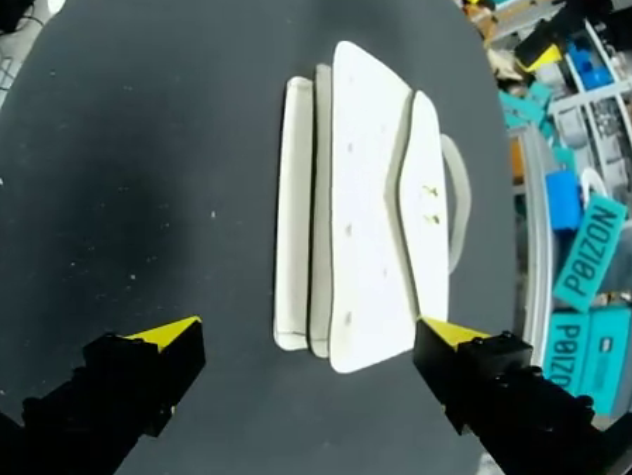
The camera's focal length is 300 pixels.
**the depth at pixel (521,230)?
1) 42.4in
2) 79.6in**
1

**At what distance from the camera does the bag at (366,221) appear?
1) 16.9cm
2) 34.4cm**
1

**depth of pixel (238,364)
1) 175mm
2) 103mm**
1

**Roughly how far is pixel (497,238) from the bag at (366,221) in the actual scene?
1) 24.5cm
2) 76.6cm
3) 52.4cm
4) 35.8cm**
4

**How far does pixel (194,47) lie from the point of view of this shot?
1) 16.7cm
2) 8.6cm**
1

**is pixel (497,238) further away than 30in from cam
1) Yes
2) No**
2

